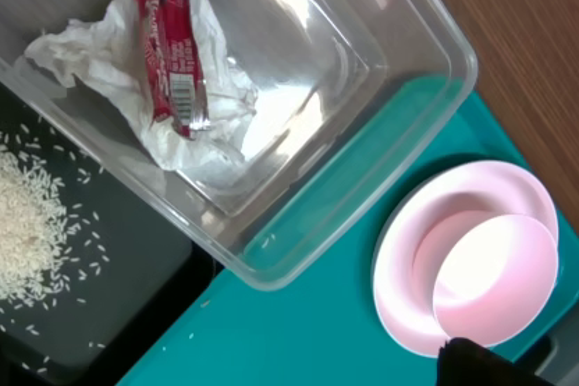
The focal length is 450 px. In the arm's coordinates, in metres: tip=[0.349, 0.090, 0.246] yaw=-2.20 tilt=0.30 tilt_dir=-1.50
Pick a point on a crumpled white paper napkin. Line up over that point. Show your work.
Crumpled white paper napkin: at (91, 56)
Where the gripper would land: (146, 160)
Gap right in the picture: about -0.032 m
Gap up in the picture: about 0.067 m
Picture right, in the arm's axes = (cos(yaw), sin(yaw)) = (cos(-2.20), sin(-2.20)) = (-0.589, -0.808)
Picture up, in the arm's axes = (-sin(yaw), cos(yaw)) = (0.808, -0.589)
Move = gap right * picture right + gap up * picture up = -0.032 * (-0.589, -0.808) + 0.067 * (0.808, -0.589) = (0.073, -0.014) m
Target = tip + move = (0.349, 0.090) + (0.073, -0.014) = (0.422, 0.076) m
Distance to move = sqrt(0.073^2 + (-0.014)^2) = 0.074 m
Lined up to begin with (within 0.02 m)? 0.074 >= 0.02, so no
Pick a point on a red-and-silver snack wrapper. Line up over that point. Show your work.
Red-and-silver snack wrapper: at (164, 27)
Where the gripper would land: (146, 160)
Gap right in the picture: about 0.013 m
Gap up in the picture: about 0.085 m
Picture right, in the arm's axes = (cos(yaw), sin(yaw)) = (cos(-2.20), sin(-2.20)) = (-0.589, -0.808)
Picture up, in the arm's axes = (-sin(yaw), cos(yaw)) = (0.808, -0.589)
Move = gap right * picture right + gap up * picture up = 0.013 * (-0.589, -0.808) + 0.085 * (0.808, -0.589) = (0.061, -0.061) m
Target = tip + move = (0.349, 0.090) + (0.061, -0.061) = (0.410, 0.029) m
Distance to move = sqrt(0.061^2 + (-0.061)^2) = 0.086 m
Lined up to begin with (within 0.02 m)? 0.086 >= 0.02, so no
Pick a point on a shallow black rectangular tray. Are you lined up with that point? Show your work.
Shallow black rectangular tray: at (125, 278)
Where the gripper would land: (146, 160)
Gap right in the picture: about -0.018 m
Gap up in the picture: about -0.097 m
Picture right, in the arm's axes = (cos(yaw), sin(yaw)) = (cos(-2.20), sin(-2.20)) = (-0.589, -0.808)
Picture up, in the arm's axes = (-sin(yaw), cos(yaw)) = (0.808, -0.589)
Move = gap right * picture right + gap up * picture up = -0.018 * (-0.589, -0.808) + (-0.097) * (0.808, -0.589) = (-0.068, 0.072) m
Target = tip + move = (0.349, 0.090) + (-0.068, 0.072) = (0.281, 0.162) m
Distance to move = sqrt((-0.068)^2 + 0.072^2) = 0.099 m
Lined up (within 0.02 m)? 0.099 >= 0.02, so no
